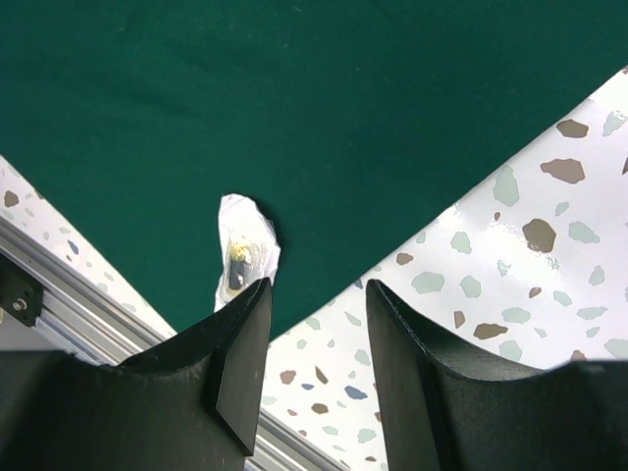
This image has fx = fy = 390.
[request] Find the depth of the spot at pixel column 199, row 183. I need it in cm. No need to be exact. Answer in a sentence.
[reply] I'd say 28 cm.
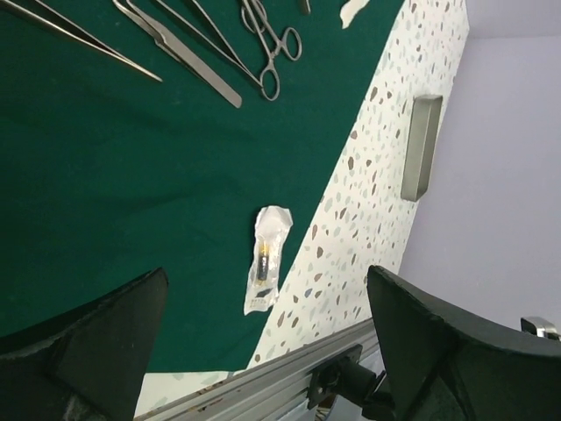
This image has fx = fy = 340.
[request] Find the depth of the spot at pixel column 289, row 216. I need it in cm. No need to be exact. Answer in a sentence.
[reply] I'd say 35 cm.
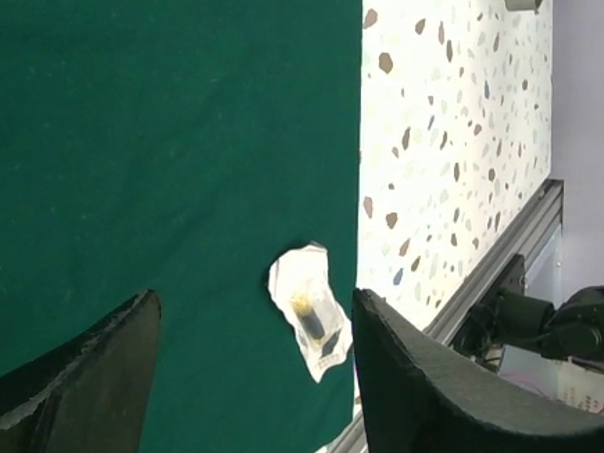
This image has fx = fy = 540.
[request] Find the depth of the spot at pixel column 125, row 182. I need it in cm. No need to be exact. Answer in a sentence.
[reply] I'd say 25 cm.
